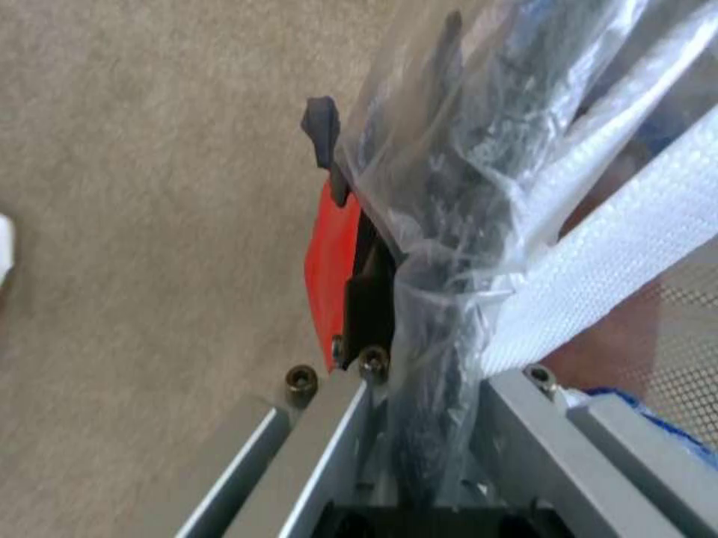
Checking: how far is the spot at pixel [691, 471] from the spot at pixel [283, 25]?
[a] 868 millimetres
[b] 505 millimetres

b

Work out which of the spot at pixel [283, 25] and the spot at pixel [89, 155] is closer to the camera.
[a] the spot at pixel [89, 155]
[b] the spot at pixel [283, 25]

a

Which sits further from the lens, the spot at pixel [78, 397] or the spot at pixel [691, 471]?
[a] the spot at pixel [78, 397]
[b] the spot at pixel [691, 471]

a

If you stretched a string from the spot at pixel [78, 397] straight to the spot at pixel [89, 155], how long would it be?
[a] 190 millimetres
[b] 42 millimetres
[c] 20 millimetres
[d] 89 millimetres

a

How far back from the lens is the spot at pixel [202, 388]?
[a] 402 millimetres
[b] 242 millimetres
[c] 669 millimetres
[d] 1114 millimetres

a

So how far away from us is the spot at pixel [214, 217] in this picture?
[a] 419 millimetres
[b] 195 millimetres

a

